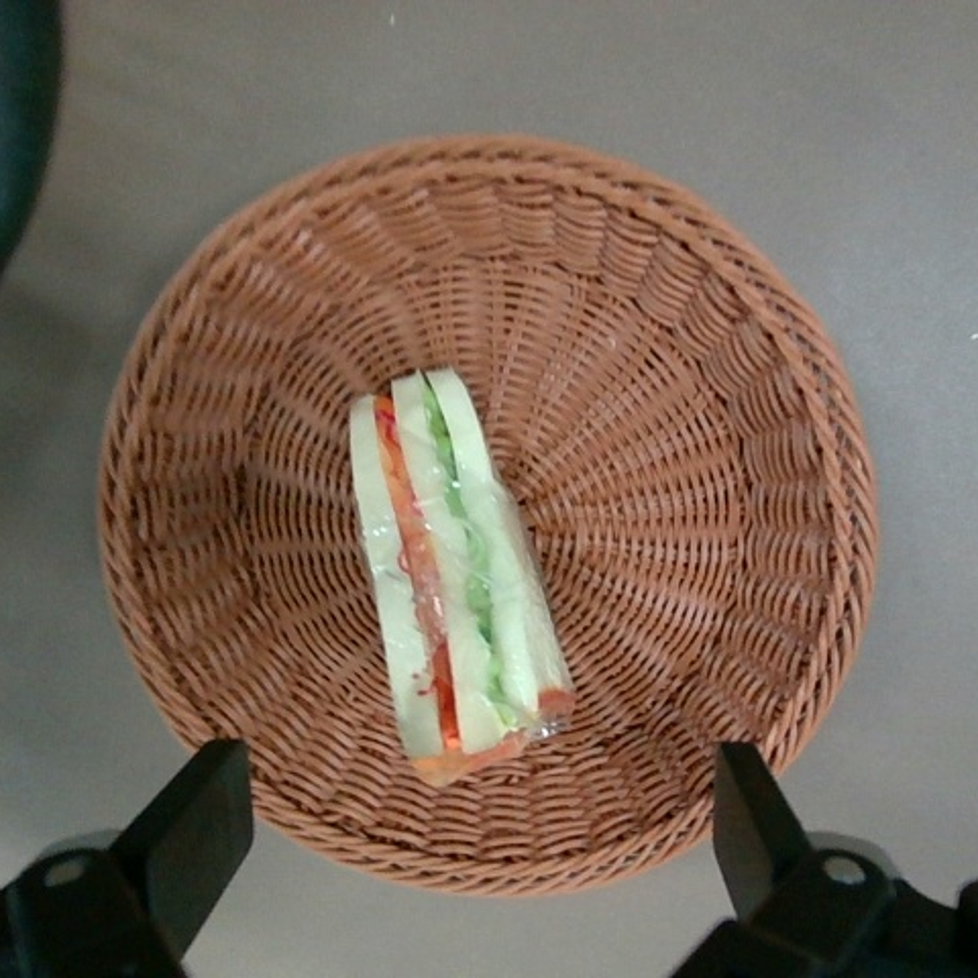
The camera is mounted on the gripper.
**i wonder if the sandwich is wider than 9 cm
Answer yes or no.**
no

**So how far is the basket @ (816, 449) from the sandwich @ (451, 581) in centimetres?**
approx. 13.8 cm

